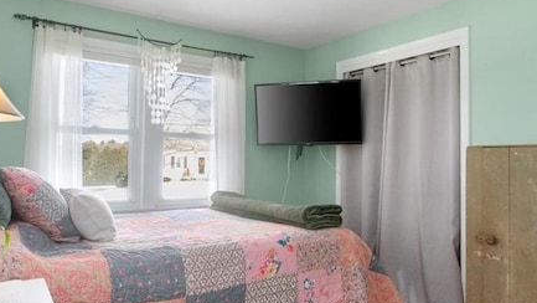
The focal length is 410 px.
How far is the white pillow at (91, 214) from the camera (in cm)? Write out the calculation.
Endpoints: (60, 189), (113, 239)
True size: about 34.9 cm
Size in pixels = sqrt((113 - 60)^2 + (239 - 189)^2) = 73 px
Depth = focal length * true size / size in pixels = 410 * 34.9 / 73 = 196.0 cm
